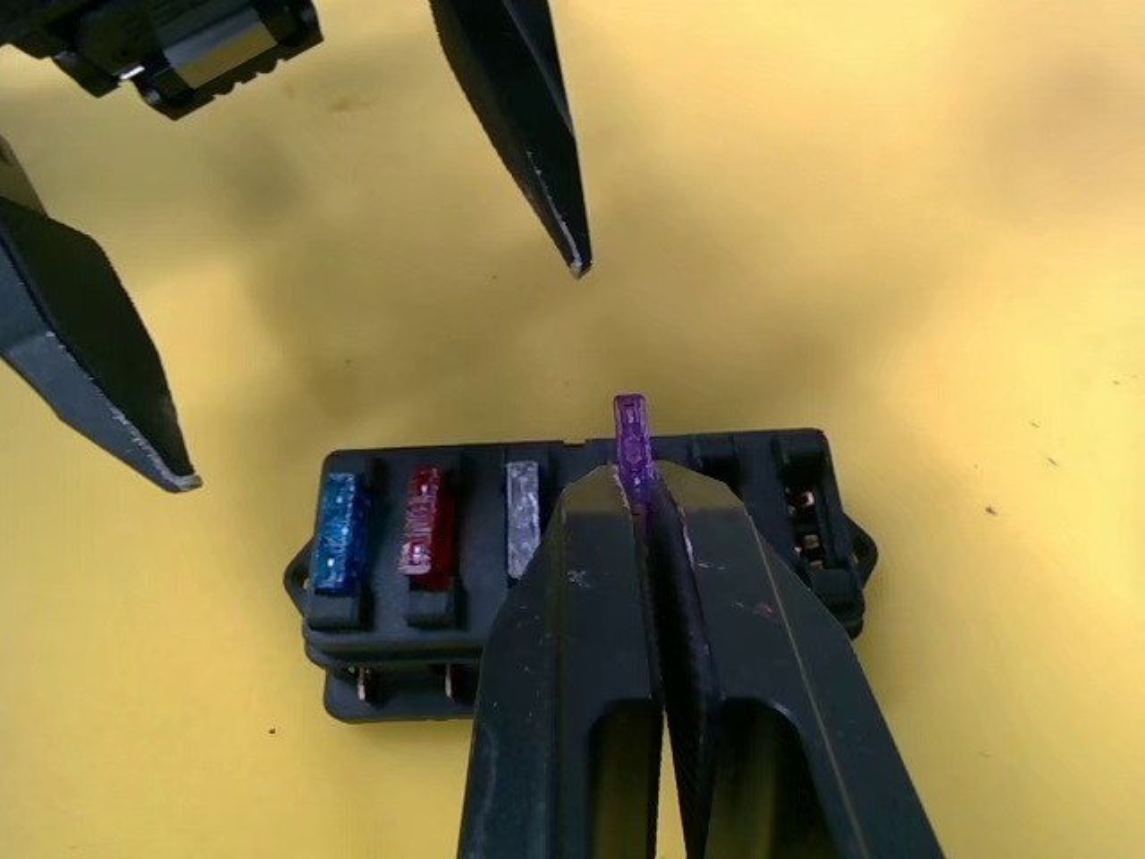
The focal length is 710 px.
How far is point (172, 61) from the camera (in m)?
0.120
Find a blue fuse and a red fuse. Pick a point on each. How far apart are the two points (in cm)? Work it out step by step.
Blue fuse: at (340, 553), depth ≈ 11.4 cm
Red fuse: at (426, 537), depth ≈ 11.4 cm
Gap across the image ≈ 1.4 cm
Depth gap = 11.4 − 11.4 = 0.0 cm
Straight-line distance = √(gap across the image² + depth gap²) = √(1.4² + 0.0²) = 1.4 cm
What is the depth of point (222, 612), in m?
0.139
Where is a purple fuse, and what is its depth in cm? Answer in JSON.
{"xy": [634, 442], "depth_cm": 10.5}
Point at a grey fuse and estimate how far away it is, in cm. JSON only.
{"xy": [523, 475], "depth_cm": 11.9}
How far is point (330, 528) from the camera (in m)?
0.117
